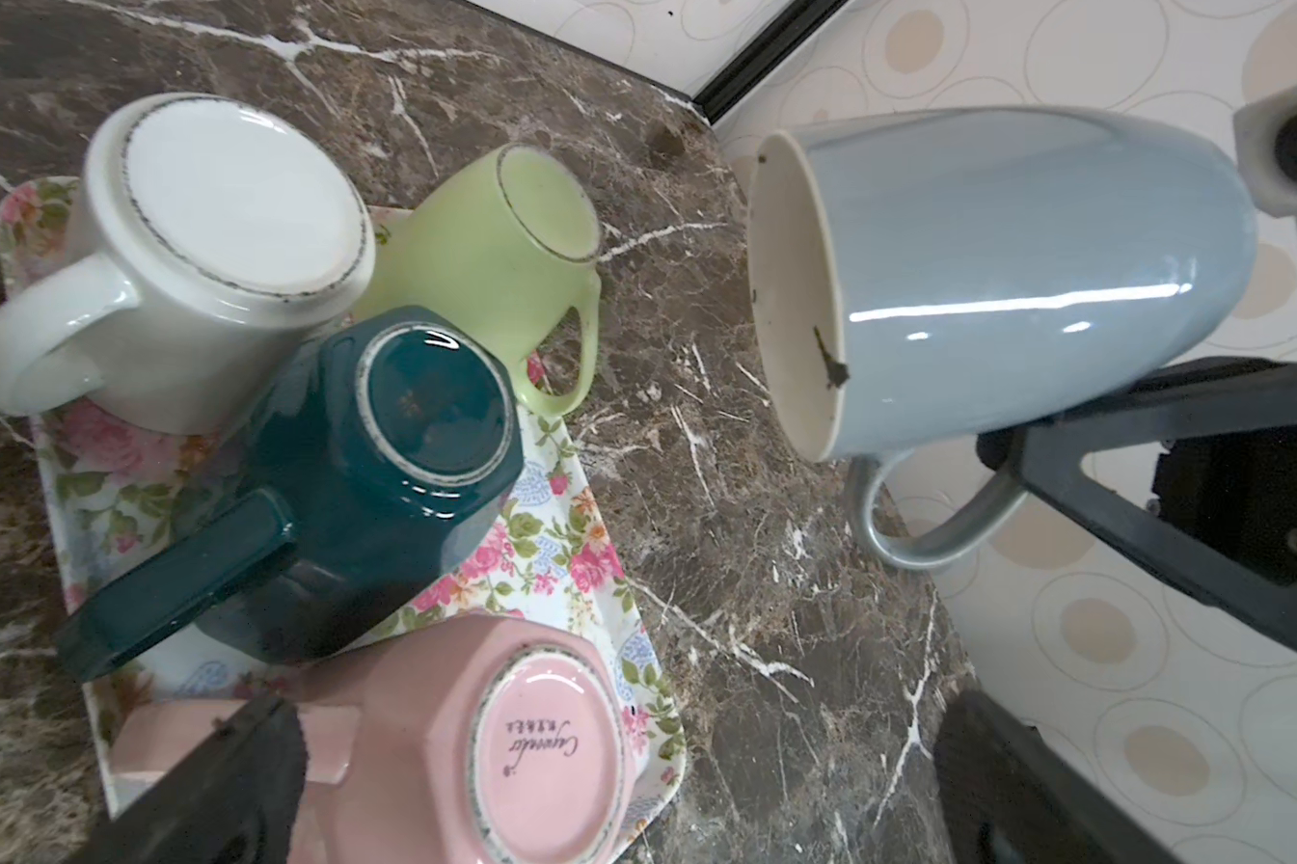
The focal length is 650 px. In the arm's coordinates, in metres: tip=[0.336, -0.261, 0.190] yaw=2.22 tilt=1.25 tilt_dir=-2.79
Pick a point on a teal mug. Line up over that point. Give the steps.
Teal mug: pixel (350, 495)
Where the gripper would land: (345, 804)
Gap right in the image ~ -0.021 m
Gap up in the image ~ 0.058 m
Image right, in the arm's axes = (cos(yaw), sin(yaw)) = (cos(2.22), sin(2.22)) = (-0.605, 0.797)
Image up, in the arm's axes = (-sin(yaw), cos(yaw)) = (-0.797, -0.605)
Move = gap right * image right + gap up * image up = -0.021 * (-0.605, 0.797) + 0.058 * (-0.797, -0.605) = (-0.034, -0.052) m
Goal = tip + move = (0.336, -0.261) + (-0.034, -0.052) = (0.302, -0.313) m
Distance to move = sqrt((-0.034)**2 + (-0.052)**2) = 0.062 m
Already lined up (within 0.02 m)? 0.062 >= 0.02, so no
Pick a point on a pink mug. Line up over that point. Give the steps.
Pink mug: pixel (460, 820)
Where the gripper would land: (345, 804)
Gap right in the image ~ 0.016 m
Gap up in the image ~ -0.003 m
Image right, in the arm's axes = (cos(yaw), sin(yaw)) = (cos(2.22), sin(2.22)) = (-0.605, 0.797)
Image up, in the arm's axes = (-sin(yaw), cos(yaw)) = (-0.797, -0.605)
Move = gap right * image right + gap up * image up = 0.016 * (-0.605, 0.797) + (-0.003) * (-0.797, -0.605) = (-0.007, 0.015) m
Goal = tip + move = (0.336, -0.261) + (-0.007, 0.015) = (0.329, -0.246) m
Distance to move = sqrt((-0.007)**2 + 0.015**2) = 0.017 m
Already lined up (within 0.02 m)? 0.017 < 0.02, so yes
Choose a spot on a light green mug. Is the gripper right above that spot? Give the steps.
Light green mug: pixel (492, 254)
Where the gripper would land: (345, 804)
Gap right in the image ~ 0.013 m
Gap up in the image ~ 0.174 m
Image right, in the arm's axes = (cos(yaw), sin(yaw)) = (cos(2.22), sin(2.22)) = (-0.605, 0.797)
Image up, in the arm's axes = (-sin(yaw), cos(yaw)) = (-0.797, -0.605)
Move = gap right * image right + gap up * image up = 0.013 * (-0.605, 0.797) + 0.174 * (-0.797, -0.605) = (-0.147, -0.095) m
Goal = tip + move = (0.336, -0.261) + (-0.147, -0.095) = (0.189, -0.356) m
Distance to move = sqrt((-0.147)**2 + (-0.095)**2) = 0.175 m
Lined up (within 0.02 m)? 0.175 >= 0.02, so no
